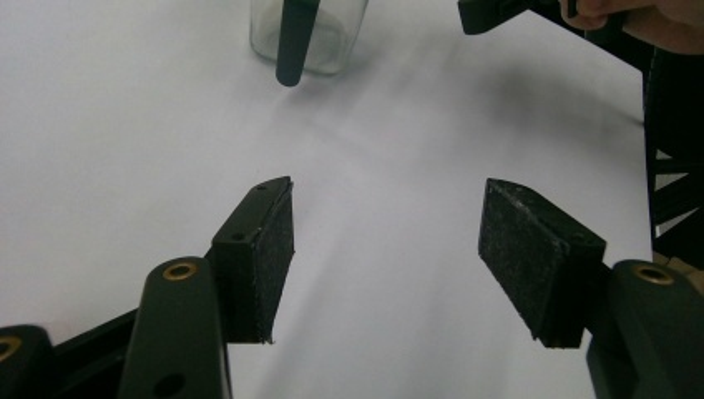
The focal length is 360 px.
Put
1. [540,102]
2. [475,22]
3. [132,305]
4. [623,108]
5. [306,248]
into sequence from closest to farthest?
[132,305]
[306,248]
[475,22]
[540,102]
[623,108]

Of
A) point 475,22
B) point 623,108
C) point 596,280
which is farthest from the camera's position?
point 623,108

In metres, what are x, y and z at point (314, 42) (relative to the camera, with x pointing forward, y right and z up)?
(0.240, -0.025, 0.105)

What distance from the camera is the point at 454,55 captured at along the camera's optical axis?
32.0 centimetres

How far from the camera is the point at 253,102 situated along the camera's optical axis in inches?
9.31

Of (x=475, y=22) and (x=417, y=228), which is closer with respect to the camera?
(x=417, y=228)

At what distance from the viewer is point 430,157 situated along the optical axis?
0.833 feet

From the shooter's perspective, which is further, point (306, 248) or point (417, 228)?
point (417, 228)

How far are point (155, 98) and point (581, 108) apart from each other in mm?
353

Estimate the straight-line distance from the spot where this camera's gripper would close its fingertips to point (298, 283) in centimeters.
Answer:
9.3

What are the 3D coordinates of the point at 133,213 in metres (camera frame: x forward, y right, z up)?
(0.181, -0.110, -0.007)

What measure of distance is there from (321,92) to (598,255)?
0.714ft

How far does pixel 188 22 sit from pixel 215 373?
27.5 centimetres

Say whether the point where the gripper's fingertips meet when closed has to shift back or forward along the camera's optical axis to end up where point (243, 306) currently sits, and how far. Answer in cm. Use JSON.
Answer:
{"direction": "back", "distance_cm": 3.8}

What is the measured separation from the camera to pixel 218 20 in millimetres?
265

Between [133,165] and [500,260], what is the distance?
0.19 m

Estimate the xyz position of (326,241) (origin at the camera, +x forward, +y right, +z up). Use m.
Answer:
(0.201, -0.014, -0.023)

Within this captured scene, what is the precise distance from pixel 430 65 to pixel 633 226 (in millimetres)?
204

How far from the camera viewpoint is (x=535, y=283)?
0.08m

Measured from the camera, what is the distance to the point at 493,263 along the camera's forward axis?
3.96 inches

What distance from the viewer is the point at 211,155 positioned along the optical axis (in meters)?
0.21

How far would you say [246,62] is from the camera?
0.25 metres

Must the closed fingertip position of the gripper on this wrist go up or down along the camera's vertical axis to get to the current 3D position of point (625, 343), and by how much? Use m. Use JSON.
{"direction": "down", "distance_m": 0.022}

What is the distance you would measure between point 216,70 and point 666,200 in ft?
4.89

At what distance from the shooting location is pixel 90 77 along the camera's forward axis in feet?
0.70

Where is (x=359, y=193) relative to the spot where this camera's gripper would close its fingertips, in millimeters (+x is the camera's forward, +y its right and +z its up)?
(111, -5, 6)

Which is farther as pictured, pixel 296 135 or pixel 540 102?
pixel 540 102
